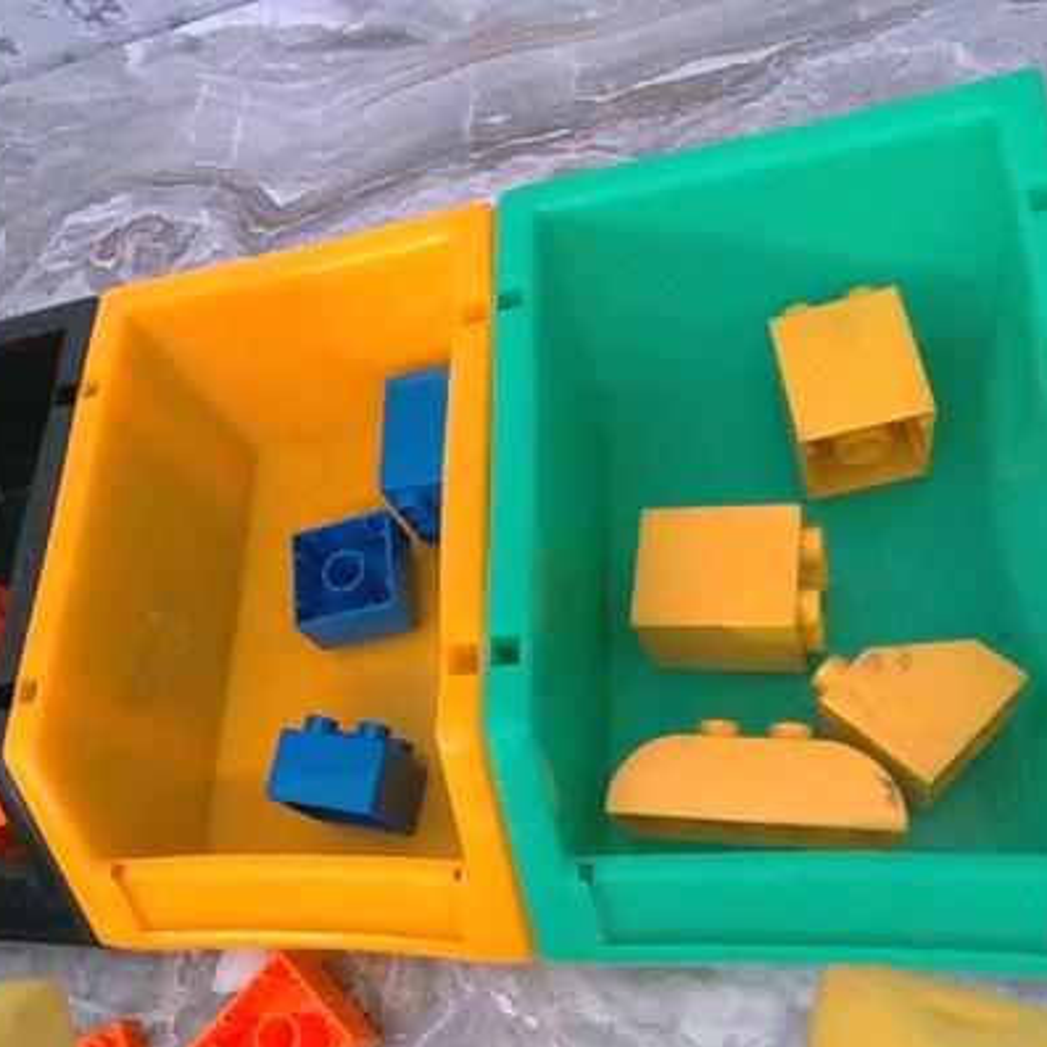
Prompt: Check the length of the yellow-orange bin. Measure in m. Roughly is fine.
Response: approx. 0.18 m

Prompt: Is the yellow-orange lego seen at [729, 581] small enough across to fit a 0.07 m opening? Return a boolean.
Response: true

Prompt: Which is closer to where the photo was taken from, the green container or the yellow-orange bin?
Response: the green container

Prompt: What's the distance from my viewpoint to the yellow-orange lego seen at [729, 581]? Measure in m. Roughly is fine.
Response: approx. 0.24 m

